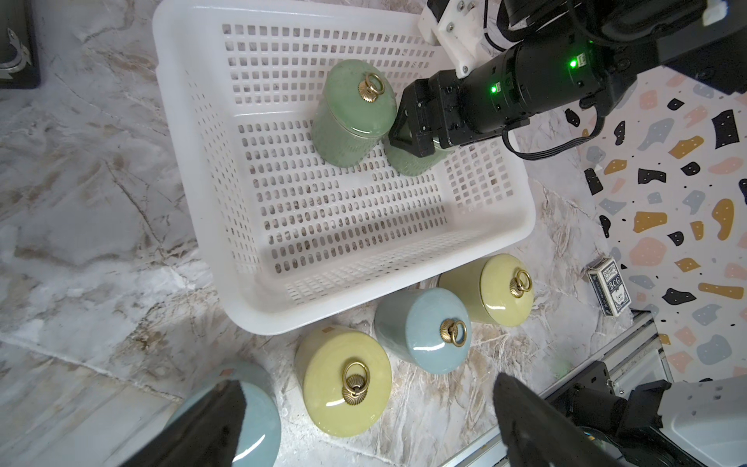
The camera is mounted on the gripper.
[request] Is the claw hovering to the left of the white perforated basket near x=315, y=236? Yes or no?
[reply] No.
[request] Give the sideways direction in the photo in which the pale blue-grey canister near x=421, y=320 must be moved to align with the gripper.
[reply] Left.
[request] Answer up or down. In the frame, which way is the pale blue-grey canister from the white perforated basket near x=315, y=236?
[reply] Down.
